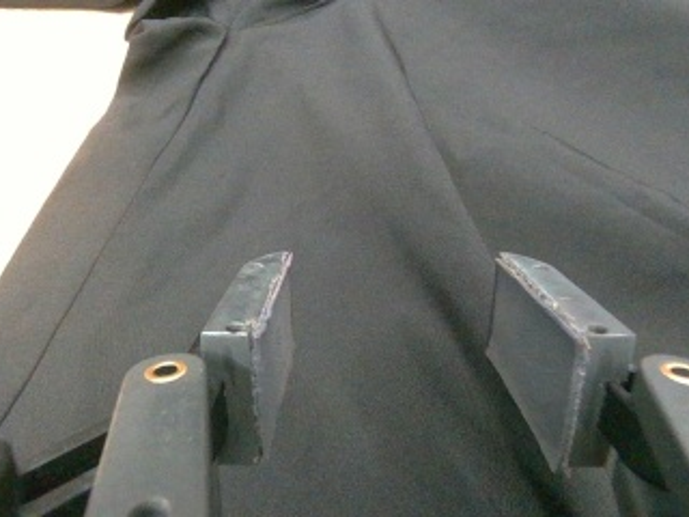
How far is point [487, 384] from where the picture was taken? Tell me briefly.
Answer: Around 5.4 inches.
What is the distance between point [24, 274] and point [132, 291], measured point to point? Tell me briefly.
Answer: About 1.5 inches apart.
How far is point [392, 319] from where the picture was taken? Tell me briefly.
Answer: Its depth is about 5.9 inches.
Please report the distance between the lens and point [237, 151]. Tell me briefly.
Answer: Close to 7.4 inches.
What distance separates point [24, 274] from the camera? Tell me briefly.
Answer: About 6.4 inches.
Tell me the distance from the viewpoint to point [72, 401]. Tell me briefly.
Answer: It's roughly 5.4 inches from the lens.
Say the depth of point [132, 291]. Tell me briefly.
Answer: It's roughly 6.2 inches from the lens.
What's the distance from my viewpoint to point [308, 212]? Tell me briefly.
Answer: 6.8 inches, roughly.
